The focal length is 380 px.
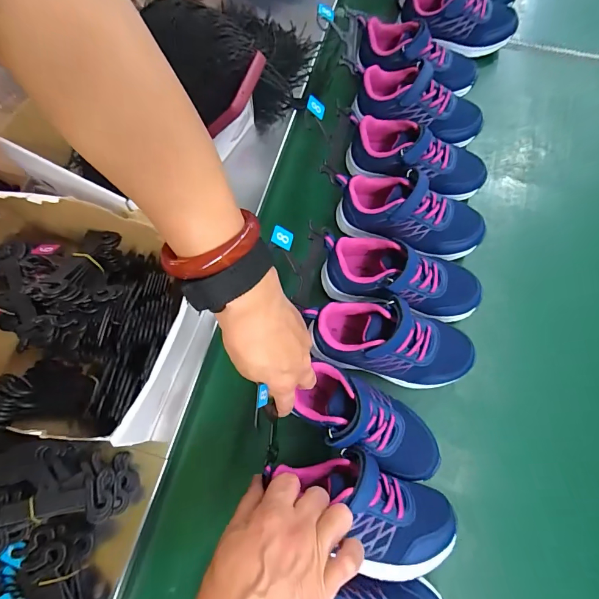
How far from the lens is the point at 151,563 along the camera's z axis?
357 millimetres

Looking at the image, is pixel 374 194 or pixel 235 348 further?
pixel 374 194

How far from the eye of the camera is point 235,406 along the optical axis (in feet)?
1.354

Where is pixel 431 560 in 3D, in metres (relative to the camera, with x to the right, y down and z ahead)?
(0.108, 0.214, 0.311)

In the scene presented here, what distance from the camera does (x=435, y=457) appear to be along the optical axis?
0.363m

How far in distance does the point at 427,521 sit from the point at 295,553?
0.417ft

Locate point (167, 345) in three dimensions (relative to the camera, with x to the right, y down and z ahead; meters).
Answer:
(-0.113, 0.039, 0.325)

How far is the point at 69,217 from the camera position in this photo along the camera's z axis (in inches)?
15.25

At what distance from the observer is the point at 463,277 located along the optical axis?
1.374 feet

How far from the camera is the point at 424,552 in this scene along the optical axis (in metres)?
0.310

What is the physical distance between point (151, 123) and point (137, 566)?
384 millimetres

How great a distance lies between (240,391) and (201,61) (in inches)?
14.89

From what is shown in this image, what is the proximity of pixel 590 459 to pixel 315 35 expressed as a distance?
65.2cm

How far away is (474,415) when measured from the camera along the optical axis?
413 mm

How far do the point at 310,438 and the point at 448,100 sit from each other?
0.449m

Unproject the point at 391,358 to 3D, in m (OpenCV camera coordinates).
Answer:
(0.091, 0.058, 0.377)

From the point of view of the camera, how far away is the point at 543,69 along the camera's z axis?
569 mm

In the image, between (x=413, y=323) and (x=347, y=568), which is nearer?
(x=347, y=568)

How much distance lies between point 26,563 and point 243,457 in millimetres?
197

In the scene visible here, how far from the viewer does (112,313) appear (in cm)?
35.0

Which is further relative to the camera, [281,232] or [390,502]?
[281,232]

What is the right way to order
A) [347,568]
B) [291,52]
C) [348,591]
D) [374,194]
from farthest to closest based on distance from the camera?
[291,52]
[374,194]
[348,591]
[347,568]

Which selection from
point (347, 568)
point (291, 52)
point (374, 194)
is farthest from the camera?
point (291, 52)
